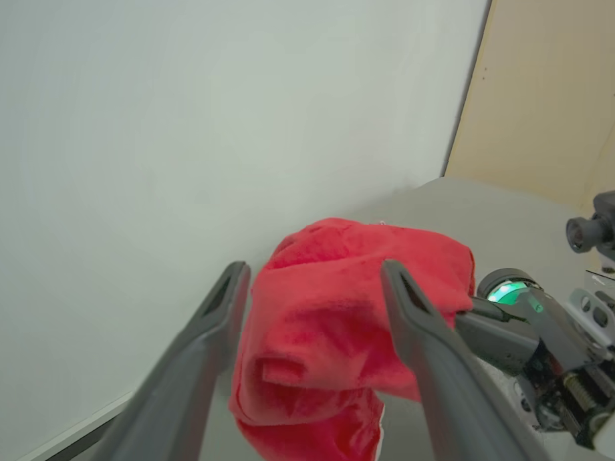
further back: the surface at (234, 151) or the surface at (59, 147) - The surface at (234, 151)
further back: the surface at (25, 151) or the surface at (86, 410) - The surface at (86, 410)
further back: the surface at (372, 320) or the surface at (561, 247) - The surface at (561, 247)
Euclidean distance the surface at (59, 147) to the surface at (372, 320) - 0.480m
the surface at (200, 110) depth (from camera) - 0.564m
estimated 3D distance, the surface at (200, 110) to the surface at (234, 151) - 0.107m
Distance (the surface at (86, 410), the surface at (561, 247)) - 1.125m
